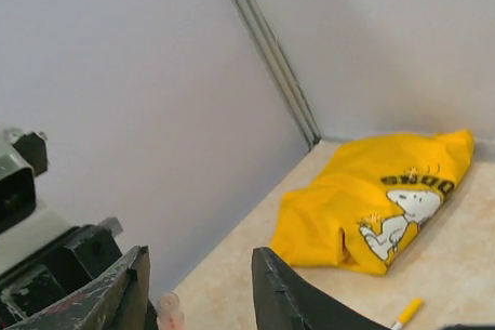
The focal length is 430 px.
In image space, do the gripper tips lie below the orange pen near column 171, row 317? No.
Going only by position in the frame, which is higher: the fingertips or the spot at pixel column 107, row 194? The spot at pixel column 107, row 194.
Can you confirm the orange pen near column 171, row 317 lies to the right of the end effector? No.
